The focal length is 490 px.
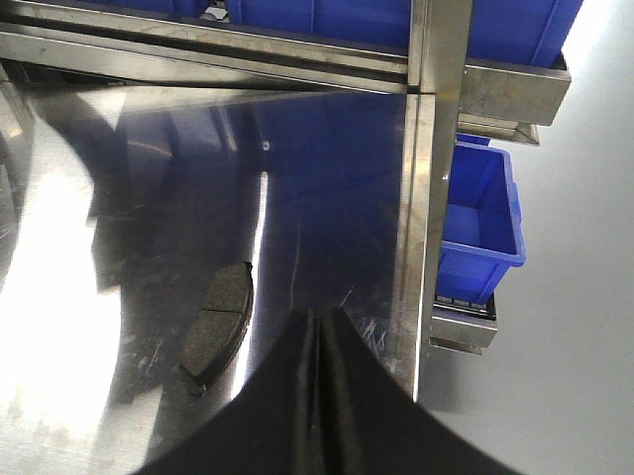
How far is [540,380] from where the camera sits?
1135mm

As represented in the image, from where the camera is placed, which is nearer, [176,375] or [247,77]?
[176,375]

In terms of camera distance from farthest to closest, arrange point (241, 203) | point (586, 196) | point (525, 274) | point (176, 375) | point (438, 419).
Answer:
point (586, 196)
point (525, 274)
point (438, 419)
point (241, 203)
point (176, 375)

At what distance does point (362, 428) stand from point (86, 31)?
74.7 cm

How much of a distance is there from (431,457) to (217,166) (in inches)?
19.10

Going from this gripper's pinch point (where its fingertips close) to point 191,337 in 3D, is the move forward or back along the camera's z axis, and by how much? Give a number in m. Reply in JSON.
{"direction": "forward", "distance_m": 0.233}

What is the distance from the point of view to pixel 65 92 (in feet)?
2.188

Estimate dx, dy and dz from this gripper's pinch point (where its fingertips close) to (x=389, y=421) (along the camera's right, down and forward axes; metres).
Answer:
(0.011, -0.001, -0.050)

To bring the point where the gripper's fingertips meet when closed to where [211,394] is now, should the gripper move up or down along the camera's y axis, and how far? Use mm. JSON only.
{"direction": "down", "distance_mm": 88}

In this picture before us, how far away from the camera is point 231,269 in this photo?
397 mm

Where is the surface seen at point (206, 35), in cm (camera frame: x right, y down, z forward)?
(-14.4, -24.7, 65.1)

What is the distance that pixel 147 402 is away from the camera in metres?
0.334

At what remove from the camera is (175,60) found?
64.0 centimetres

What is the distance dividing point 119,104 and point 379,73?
33.8cm

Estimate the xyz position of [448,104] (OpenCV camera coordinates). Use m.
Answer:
(0.162, -0.143, 0.596)

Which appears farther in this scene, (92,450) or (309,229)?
(309,229)

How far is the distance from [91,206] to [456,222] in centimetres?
94.4

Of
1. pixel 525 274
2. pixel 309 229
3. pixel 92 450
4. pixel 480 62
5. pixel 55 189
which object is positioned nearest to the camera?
pixel 92 450

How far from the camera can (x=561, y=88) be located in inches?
23.85

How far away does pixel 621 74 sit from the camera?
6.562ft

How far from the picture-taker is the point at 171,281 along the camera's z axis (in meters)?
0.410

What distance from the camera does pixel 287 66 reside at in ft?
2.100

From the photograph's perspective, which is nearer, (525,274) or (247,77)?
(247,77)

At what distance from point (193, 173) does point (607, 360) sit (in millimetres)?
1097

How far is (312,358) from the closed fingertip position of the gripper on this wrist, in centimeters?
2.4

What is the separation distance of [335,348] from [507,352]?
1223 millimetres

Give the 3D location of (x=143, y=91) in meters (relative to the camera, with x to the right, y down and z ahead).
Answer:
(-0.228, -0.172, 0.652)
